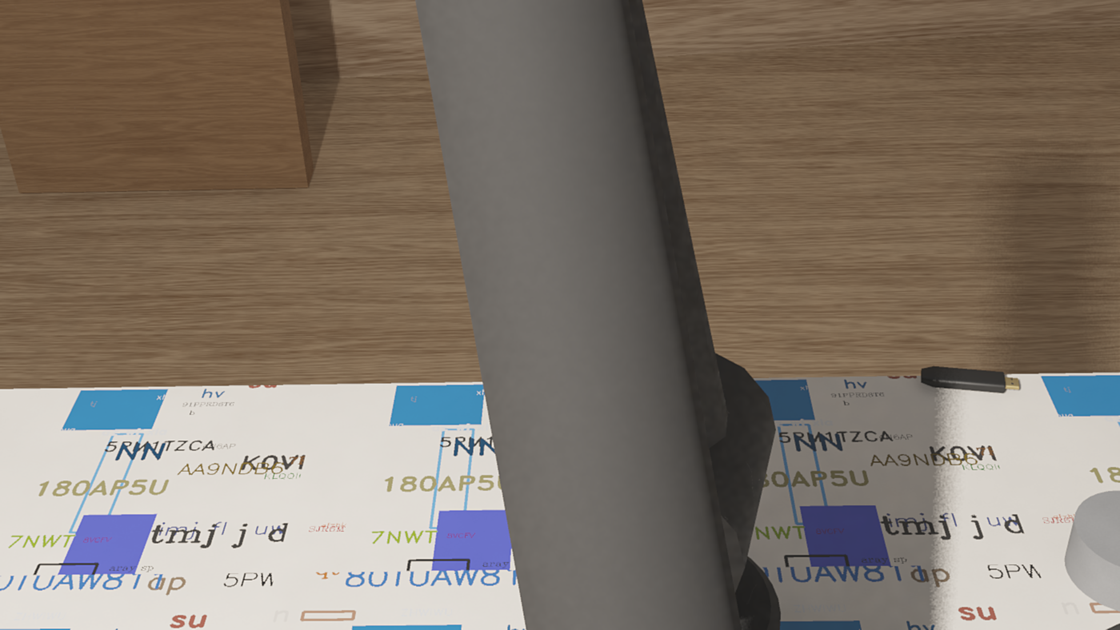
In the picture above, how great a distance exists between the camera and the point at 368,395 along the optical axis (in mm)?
706

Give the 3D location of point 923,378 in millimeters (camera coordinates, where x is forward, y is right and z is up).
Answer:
(696, 184, -32)

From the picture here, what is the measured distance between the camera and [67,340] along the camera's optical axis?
2358 mm

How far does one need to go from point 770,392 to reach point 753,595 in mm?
180

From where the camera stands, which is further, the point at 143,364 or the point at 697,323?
the point at 143,364

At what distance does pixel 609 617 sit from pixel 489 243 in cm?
9.2

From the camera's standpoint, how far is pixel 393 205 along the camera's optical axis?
270.9cm

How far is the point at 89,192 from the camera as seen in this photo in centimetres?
279.0

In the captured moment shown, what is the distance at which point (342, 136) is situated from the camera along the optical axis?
296.4cm

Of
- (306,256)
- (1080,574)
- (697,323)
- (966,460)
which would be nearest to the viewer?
(697,323)

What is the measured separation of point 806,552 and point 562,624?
302mm

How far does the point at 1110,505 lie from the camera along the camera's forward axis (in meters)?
0.588

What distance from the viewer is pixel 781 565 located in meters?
0.597

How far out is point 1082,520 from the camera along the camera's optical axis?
22.87 inches

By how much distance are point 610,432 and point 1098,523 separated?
0.344m

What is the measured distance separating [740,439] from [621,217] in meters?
0.181

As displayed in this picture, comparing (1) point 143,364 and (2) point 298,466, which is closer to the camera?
(2) point 298,466

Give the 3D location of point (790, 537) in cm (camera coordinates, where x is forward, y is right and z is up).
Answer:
(61.1, 10.2, -9.9)

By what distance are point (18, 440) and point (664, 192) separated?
0.411 metres

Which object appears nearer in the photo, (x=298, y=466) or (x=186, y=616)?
(x=186, y=616)

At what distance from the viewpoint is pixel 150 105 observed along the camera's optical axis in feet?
8.775

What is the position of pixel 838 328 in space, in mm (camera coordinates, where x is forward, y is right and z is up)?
(2320, 471, -24)

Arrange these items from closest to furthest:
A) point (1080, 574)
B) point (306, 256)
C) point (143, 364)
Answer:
point (1080, 574), point (143, 364), point (306, 256)
